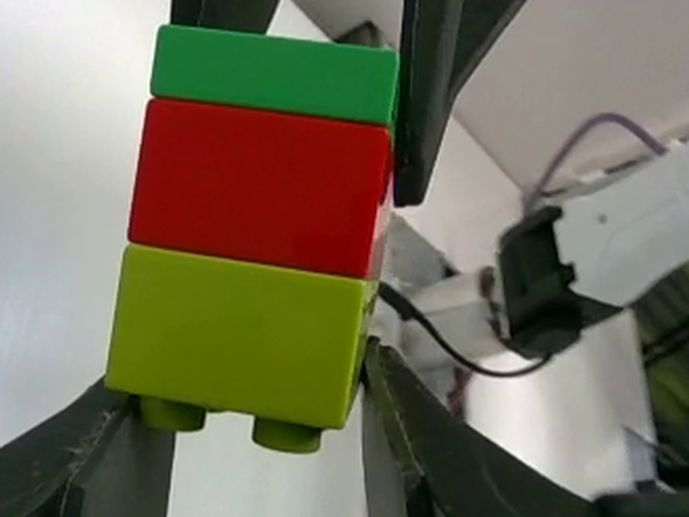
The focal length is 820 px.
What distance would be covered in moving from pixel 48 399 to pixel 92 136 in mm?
153

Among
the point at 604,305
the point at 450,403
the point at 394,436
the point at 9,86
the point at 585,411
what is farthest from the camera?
the point at 585,411

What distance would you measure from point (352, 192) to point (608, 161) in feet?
2.802

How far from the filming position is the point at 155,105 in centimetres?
10.7

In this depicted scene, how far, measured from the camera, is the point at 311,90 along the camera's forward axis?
0.350ft

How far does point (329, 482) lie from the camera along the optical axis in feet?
1.687

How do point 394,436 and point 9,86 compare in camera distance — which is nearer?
point 394,436

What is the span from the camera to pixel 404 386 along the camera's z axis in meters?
0.118

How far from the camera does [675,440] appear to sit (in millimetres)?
3194

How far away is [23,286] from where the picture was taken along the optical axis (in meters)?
0.377

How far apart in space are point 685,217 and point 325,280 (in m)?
0.423

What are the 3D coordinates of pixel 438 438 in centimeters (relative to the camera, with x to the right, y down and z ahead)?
(1.1, 2.1, 9.7)

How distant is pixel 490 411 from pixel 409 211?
188 mm

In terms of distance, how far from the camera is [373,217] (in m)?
0.104

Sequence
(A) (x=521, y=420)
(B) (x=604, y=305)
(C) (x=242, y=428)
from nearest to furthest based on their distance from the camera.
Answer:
(C) (x=242, y=428)
(B) (x=604, y=305)
(A) (x=521, y=420)

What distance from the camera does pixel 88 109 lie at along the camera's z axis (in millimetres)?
449

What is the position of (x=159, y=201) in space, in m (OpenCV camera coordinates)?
(-0.024, -0.007, 0.105)

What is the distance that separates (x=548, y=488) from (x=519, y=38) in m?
0.755

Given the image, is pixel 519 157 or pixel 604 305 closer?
pixel 604 305

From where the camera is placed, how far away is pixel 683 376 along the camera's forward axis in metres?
3.942

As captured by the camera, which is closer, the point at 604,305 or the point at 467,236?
the point at 604,305

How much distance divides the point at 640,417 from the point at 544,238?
1.987 ft

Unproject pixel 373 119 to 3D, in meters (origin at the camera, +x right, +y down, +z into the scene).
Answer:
(0.004, -0.018, 0.107)
